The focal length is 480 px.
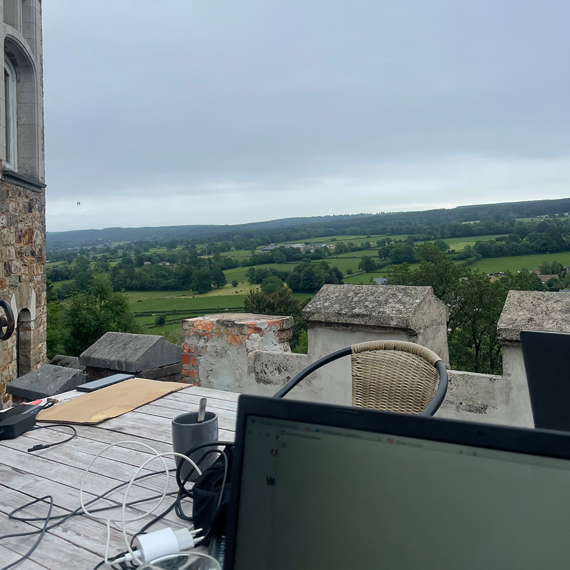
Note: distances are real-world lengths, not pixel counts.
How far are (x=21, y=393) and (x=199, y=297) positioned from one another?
100 feet

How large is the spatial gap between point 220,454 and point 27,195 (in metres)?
5.53

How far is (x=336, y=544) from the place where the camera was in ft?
1.77

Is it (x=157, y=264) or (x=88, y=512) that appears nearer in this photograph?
(x=88, y=512)

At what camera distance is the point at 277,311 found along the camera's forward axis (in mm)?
28812

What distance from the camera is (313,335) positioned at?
2.58 m

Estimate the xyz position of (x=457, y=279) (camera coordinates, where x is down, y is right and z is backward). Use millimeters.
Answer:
(-273, 7856, -22062)

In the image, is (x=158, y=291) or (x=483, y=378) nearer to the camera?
(x=483, y=378)

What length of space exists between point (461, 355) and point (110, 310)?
13.6m

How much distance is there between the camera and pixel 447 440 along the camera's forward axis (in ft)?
1.67

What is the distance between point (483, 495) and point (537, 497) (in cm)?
5

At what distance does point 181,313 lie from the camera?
29.5m

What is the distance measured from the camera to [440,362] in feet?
4.98

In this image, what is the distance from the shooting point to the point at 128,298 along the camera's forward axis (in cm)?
1919

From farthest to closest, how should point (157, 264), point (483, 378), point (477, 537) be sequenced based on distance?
1. point (157, 264)
2. point (483, 378)
3. point (477, 537)

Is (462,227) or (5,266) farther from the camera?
(462,227)

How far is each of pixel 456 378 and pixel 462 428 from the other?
1.81 metres

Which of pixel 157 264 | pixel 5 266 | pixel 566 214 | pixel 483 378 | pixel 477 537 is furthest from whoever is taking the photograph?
pixel 157 264

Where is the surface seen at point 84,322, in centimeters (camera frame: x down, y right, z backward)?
(130, -687, -1659)

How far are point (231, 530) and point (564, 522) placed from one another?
1.22 ft

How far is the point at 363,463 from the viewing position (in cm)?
54

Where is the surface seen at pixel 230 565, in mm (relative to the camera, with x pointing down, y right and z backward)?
(344, -67, -594)

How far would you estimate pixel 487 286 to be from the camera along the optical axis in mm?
20625
